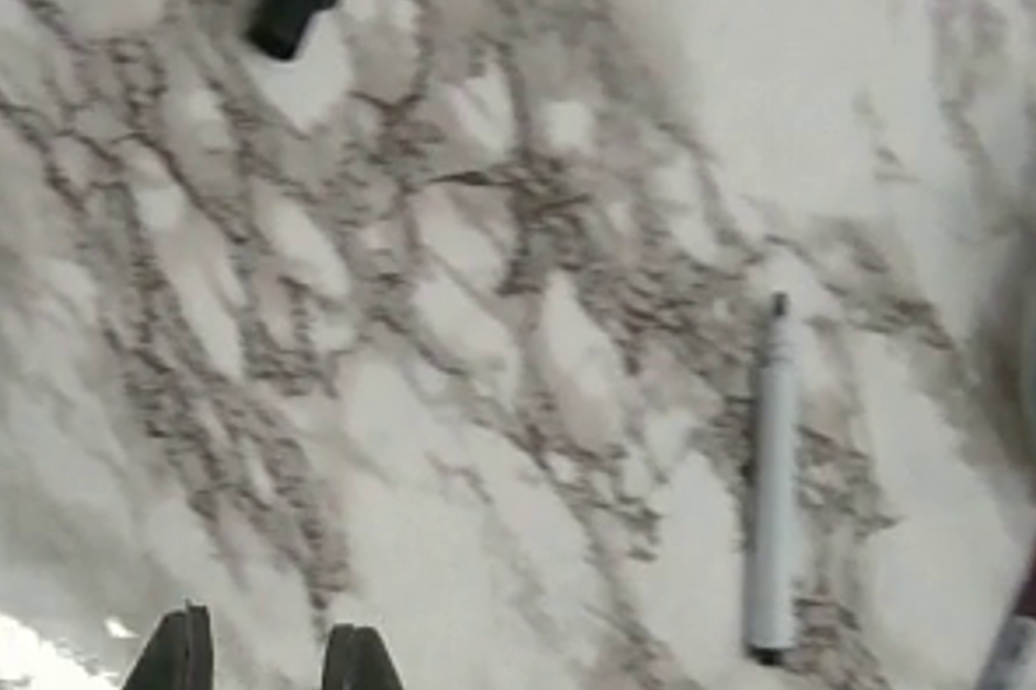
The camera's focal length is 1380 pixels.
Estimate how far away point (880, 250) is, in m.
0.354
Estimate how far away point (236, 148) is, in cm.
22.4
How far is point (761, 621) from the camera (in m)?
0.326
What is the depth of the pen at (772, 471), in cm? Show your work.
Physical size ≈ 8.7 cm
Edges: (768, 663), (777, 296)
Size in pixels = sqrt((777 - 768)^2 + (663 - 296)^2) = 367 px
Depth = focal length * physical size / size in pixels = 1380 * 8.7 / 367 = 32.7 cm
